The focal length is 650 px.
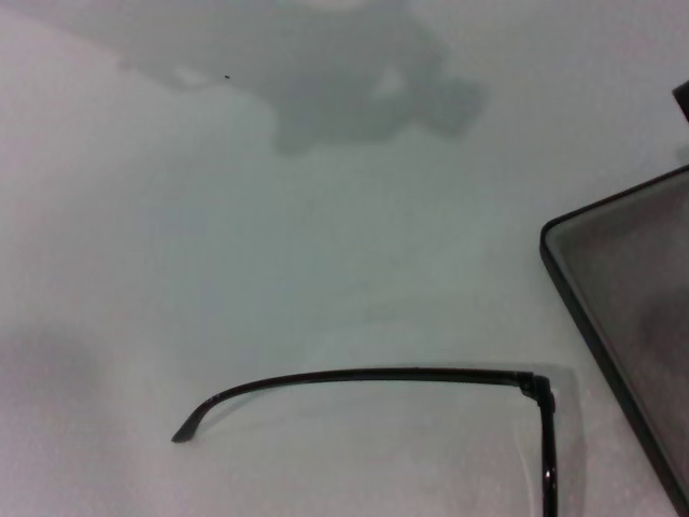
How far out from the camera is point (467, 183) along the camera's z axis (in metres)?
0.272

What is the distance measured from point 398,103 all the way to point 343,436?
0.486 ft

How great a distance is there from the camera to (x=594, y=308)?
23.6 cm

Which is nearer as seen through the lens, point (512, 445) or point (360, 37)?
point (512, 445)

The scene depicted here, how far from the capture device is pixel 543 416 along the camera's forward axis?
0.767 ft

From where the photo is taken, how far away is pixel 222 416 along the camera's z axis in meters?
0.260

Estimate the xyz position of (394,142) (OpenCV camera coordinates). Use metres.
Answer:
(0.019, -0.052, 0.287)

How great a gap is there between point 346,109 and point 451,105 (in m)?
0.048

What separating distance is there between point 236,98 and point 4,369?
162 millimetres

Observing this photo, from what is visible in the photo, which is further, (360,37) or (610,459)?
(360,37)

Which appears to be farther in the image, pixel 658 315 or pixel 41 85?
pixel 41 85

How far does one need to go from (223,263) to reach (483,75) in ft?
0.469

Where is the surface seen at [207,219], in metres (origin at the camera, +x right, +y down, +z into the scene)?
(-0.065, -0.019, 0.295)

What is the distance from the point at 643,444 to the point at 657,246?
7.1cm

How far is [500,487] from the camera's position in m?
0.228

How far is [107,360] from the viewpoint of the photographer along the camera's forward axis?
0.281 meters

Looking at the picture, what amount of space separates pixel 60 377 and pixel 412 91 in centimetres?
20.0

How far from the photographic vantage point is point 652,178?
0.838ft

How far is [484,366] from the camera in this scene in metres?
0.244

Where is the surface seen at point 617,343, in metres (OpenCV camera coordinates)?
(0.093, 0.029, 0.230)

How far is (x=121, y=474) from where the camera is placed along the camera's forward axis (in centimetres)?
26.1
